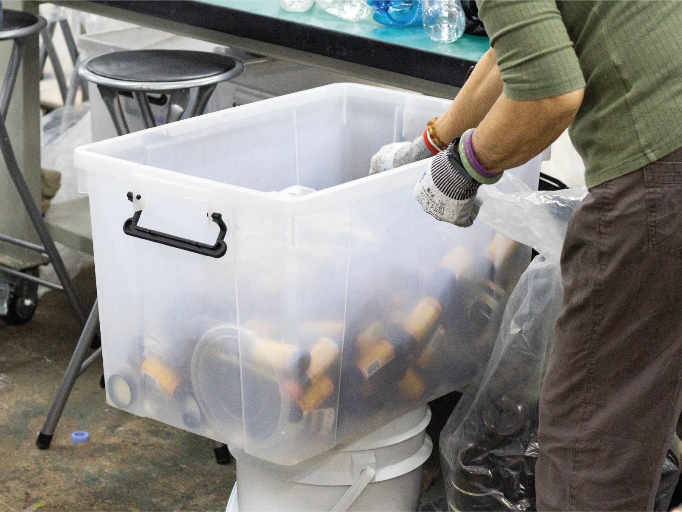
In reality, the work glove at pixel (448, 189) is 0.10 metres wide.
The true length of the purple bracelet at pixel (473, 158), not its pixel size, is 0.06 metres.
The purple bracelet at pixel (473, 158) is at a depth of 1.51 metres.
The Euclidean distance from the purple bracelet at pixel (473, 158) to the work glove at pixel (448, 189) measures 0.06 metres.
